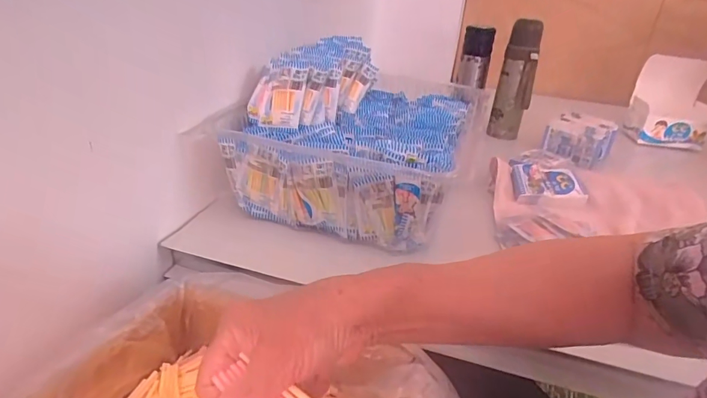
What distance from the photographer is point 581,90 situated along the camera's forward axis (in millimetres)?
1327

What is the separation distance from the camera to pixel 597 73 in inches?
50.89

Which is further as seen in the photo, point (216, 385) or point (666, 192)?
point (666, 192)

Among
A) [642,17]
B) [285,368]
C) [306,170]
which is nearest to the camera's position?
[285,368]

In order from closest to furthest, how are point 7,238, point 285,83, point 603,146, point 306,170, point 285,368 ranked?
point 285,368 → point 306,170 → point 285,83 → point 603,146 → point 7,238

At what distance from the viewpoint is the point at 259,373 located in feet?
0.765

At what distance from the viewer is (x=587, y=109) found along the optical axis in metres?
1.353

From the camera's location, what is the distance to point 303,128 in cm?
60.5

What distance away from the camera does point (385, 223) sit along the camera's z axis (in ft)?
1.701

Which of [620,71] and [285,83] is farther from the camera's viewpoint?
[620,71]

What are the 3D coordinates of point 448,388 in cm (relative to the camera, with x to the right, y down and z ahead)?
(8.0, 16.0, 36.3)

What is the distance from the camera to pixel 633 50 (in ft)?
4.081

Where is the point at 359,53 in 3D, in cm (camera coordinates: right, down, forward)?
(1.1, -26.5, 78.0)

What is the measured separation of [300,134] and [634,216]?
20.10 inches

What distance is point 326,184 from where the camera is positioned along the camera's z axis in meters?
0.531

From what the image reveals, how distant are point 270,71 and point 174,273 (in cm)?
31.5

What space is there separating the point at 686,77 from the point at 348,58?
83.0 cm

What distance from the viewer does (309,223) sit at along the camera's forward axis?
1.866ft

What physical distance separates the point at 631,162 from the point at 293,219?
3.027ft

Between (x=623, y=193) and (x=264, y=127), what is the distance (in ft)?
1.879

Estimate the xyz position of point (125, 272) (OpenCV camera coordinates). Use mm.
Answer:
(-523, 168, 986)

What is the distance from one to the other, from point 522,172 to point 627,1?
855 millimetres
